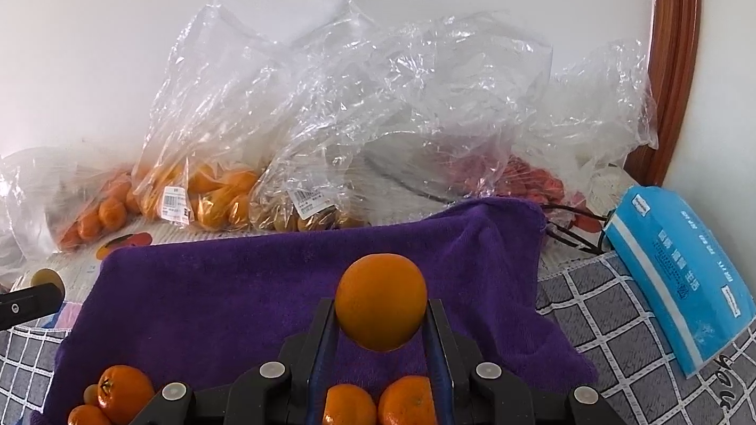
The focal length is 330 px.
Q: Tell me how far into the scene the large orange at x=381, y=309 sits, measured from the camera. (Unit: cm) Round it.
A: 10
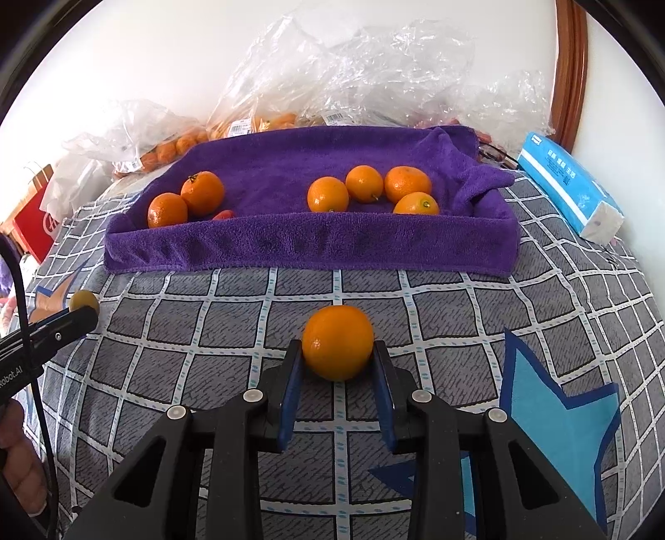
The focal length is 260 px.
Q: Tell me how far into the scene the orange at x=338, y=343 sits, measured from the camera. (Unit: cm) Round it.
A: 10
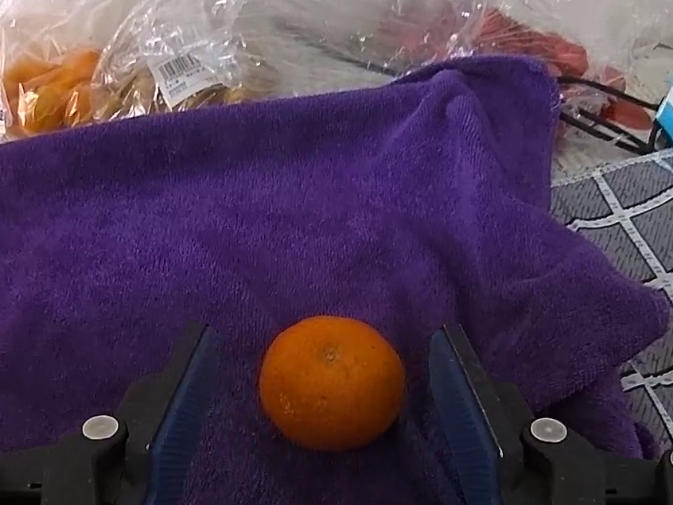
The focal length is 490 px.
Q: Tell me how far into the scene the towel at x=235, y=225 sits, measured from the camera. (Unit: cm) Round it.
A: 21
